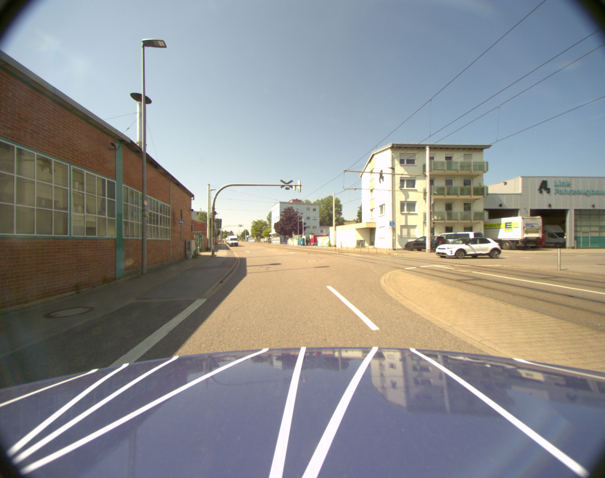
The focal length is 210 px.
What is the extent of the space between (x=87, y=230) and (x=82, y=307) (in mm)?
3520

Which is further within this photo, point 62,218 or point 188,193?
point 188,193

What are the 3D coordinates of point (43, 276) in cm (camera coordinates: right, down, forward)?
(-634, 87, 518)

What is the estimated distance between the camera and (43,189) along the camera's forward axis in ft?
17.0

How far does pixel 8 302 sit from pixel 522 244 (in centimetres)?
3474

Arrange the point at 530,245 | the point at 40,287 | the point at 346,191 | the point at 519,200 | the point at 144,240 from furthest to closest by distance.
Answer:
the point at 519,200 → the point at 530,245 → the point at 346,191 → the point at 144,240 → the point at 40,287

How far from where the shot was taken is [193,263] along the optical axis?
13.3 metres

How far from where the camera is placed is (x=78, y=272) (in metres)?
6.08

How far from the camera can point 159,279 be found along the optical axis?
840 cm

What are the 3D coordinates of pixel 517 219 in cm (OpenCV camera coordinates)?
(2288, -235, 2273)

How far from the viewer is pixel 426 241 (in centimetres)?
1954

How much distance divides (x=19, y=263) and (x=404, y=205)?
27021 mm

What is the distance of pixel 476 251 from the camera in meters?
14.6

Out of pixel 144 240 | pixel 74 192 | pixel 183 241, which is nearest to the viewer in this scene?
pixel 74 192

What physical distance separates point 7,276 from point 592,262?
85.7 feet

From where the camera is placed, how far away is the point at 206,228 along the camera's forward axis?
104ft

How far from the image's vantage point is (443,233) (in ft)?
80.0

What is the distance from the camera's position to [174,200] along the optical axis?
41.6 feet

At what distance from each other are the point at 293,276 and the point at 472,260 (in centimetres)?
1354

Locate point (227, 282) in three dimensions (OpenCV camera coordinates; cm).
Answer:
(-306, 163, 852)

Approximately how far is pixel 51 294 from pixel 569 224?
141ft

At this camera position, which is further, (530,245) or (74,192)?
(530,245)

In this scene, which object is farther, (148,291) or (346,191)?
(346,191)
